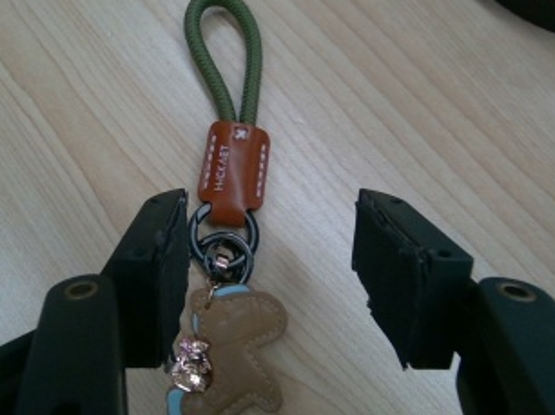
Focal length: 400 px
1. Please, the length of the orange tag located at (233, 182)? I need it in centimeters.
Approximately 4.0 cm
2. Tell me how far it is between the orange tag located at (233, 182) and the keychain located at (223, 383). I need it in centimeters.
Approximately 7.3 cm
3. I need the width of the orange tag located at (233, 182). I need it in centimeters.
Approximately 2.4 cm
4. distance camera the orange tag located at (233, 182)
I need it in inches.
Approximately 5.9 in
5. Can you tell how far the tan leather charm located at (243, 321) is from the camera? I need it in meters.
Approximately 0.141 m
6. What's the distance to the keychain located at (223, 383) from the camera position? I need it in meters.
Approximately 0.140 m
